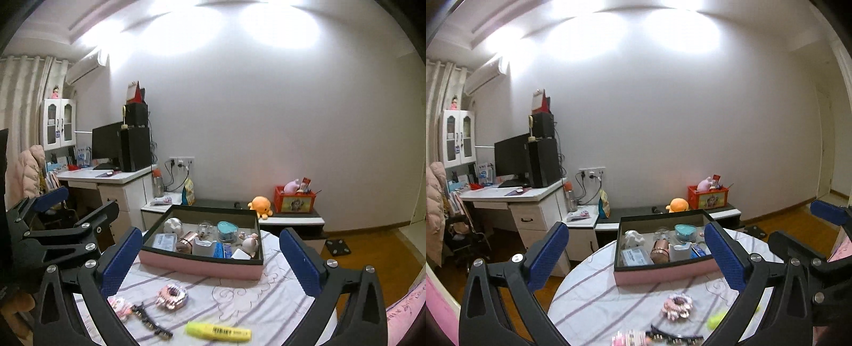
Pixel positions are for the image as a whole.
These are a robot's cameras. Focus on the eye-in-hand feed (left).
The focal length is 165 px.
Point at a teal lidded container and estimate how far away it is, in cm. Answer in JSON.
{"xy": [226, 230], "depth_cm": 43.0}
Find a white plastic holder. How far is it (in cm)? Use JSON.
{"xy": [203, 246], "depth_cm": 34.4}
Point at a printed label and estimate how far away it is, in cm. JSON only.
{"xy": [165, 241], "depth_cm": 38.4}
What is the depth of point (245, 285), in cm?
28.0
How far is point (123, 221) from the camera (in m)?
1.158
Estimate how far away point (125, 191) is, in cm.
108.3
